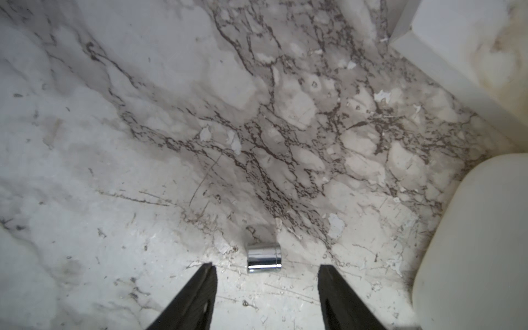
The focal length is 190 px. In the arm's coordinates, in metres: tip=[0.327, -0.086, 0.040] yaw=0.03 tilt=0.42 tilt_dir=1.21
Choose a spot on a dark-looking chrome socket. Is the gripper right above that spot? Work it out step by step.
Dark-looking chrome socket: pixel (264, 259)
Spot straight below the gripper: (261, 254)
Gap right in the image: about 0.002 m
Gap up in the image: about -0.002 m
Image right, in the arm's axes = (cos(yaw), sin(yaw)) = (cos(0.03), sin(0.03)) = (1.000, 0.030)
Image up, in the arm's axes = (-sin(yaw), cos(yaw)) = (-0.030, 1.000)
Move = gap right * image right + gap up * image up = 0.002 * (1.000, 0.030) + (-0.002) * (-0.030, 1.000) = (0.002, -0.002) m
Goal = tip + move = (0.327, -0.086) + (0.002, -0.002) = (0.329, -0.088) m
Length of the move = sqrt(0.002^2 + (-0.002)^2) = 0.003 m
Lined up (within 0.02 m)? 0.003 < 0.02, so yes
